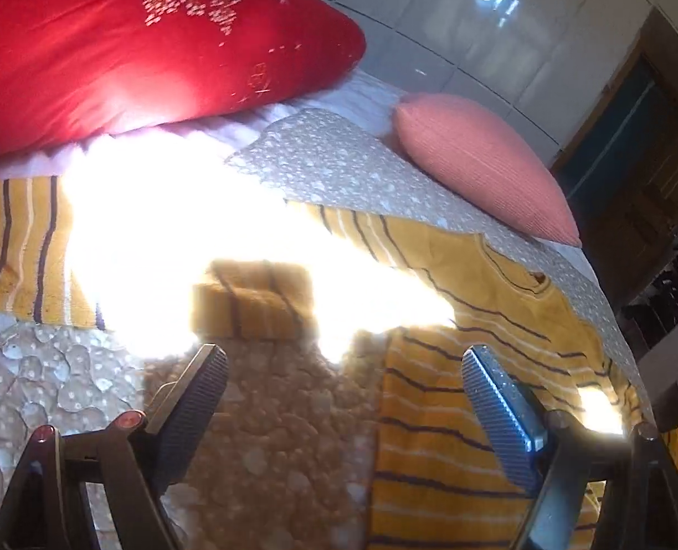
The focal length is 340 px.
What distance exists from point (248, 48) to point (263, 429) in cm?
36.3

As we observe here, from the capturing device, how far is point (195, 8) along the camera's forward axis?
21.7cm

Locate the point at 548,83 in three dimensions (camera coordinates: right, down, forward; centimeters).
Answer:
(136.5, -122.8, 163.9)

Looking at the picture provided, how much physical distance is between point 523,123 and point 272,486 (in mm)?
2392

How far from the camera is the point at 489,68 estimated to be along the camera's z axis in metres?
1.708

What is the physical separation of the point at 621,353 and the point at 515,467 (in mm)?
716

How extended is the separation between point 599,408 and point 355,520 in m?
0.375

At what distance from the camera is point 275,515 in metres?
0.144

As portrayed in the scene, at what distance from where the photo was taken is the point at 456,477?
193mm

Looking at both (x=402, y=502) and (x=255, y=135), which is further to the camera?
(x=255, y=135)

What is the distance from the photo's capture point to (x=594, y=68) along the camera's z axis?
4.748 feet

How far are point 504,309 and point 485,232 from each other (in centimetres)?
19.6

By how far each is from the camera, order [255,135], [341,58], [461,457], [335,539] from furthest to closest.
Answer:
[341,58], [255,135], [461,457], [335,539]

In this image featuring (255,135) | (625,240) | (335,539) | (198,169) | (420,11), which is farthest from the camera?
(625,240)

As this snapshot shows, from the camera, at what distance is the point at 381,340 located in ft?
0.885

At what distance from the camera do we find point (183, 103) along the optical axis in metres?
0.293

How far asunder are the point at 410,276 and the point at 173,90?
30.7 cm

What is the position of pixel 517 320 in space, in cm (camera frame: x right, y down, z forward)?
(21.2, 5.7, 36.5)

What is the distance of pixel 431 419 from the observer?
218 mm

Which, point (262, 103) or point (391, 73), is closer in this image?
point (262, 103)

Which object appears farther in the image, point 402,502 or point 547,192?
point 547,192

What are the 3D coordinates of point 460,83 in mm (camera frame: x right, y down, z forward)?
(770, -1217, 1818)

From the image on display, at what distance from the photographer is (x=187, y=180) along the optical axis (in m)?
0.286
